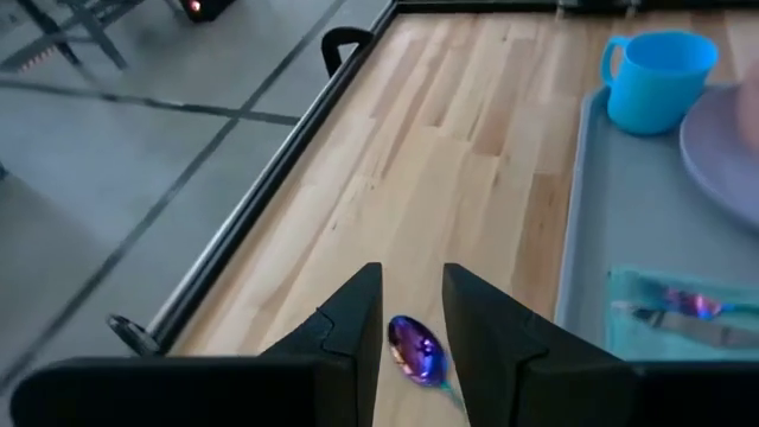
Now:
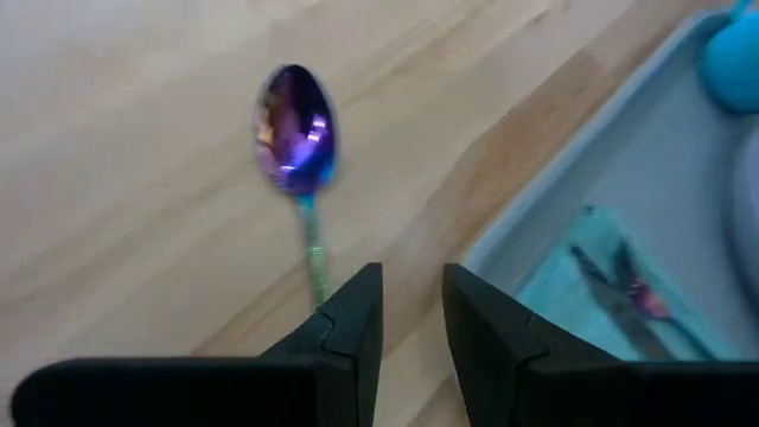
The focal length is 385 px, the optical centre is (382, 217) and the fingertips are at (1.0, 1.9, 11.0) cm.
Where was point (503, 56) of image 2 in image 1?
[492, 215]
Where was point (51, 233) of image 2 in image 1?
out of view
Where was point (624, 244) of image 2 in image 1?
[648, 281]
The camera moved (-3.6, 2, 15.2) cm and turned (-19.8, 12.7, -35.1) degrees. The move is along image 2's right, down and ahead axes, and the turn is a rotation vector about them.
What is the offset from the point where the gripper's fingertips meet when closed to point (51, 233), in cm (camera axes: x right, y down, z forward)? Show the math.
In image 1: out of view, so can't triangulate
Estimated depth: about 17.0 cm
Right of the camera: about -14.8 cm
Down from the camera: about 0.7 cm
Offset = (right, down, depth) - fingertips = (-14.8, 0.7, 17.0) - (1.0, 1.9, 11.0) = (-15.8, -1.2, 6.0) cm
Would closing now pinch that exact spot? no
